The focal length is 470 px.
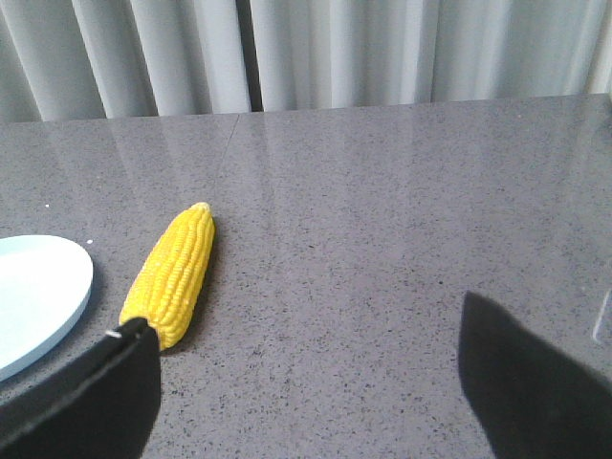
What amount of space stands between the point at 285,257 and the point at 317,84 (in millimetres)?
401

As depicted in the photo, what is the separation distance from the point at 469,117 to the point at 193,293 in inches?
19.72

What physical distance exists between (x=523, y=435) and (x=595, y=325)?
32.6cm

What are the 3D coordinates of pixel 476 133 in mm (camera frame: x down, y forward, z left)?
(-116, 645, -237)

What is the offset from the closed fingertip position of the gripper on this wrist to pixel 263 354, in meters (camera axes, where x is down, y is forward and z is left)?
(0.071, 0.240, 0.033)

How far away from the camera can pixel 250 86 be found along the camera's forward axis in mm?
760

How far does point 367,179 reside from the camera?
0.562 metres

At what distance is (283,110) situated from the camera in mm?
782

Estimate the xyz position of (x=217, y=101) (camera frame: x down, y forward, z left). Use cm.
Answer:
(-19.1, 77.3, 14.0)

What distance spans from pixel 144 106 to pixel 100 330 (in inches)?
20.10

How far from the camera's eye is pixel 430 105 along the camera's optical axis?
0.736 metres

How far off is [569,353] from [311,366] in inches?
7.28

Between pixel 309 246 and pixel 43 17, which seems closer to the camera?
pixel 309 246

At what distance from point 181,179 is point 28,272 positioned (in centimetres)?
20.5

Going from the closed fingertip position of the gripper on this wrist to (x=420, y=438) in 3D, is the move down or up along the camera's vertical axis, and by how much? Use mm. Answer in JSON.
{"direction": "down", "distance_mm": 105}

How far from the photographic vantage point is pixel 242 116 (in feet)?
2.469

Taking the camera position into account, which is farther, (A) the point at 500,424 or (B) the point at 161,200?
(B) the point at 161,200

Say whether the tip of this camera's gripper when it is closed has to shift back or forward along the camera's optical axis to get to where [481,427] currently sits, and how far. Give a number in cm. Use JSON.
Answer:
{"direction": "forward", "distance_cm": 18.1}

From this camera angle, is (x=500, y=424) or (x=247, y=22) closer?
(x=500, y=424)

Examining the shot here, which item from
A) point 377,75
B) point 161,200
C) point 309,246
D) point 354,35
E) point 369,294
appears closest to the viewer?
point 369,294

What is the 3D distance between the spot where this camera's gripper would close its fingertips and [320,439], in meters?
0.212

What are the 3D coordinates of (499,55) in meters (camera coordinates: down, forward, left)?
(-0.242, 0.707, -0.293)

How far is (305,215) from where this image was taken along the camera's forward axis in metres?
0.507

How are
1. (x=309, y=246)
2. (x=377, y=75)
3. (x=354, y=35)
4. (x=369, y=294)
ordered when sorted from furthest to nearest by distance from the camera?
(x=377, y=75)
(x=354, y=35)
(x=309, y=246)
(x=369, y=294)

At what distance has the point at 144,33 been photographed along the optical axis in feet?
2.337

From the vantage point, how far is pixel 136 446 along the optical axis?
4.01 inches

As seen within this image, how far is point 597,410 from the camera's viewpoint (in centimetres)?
7.0
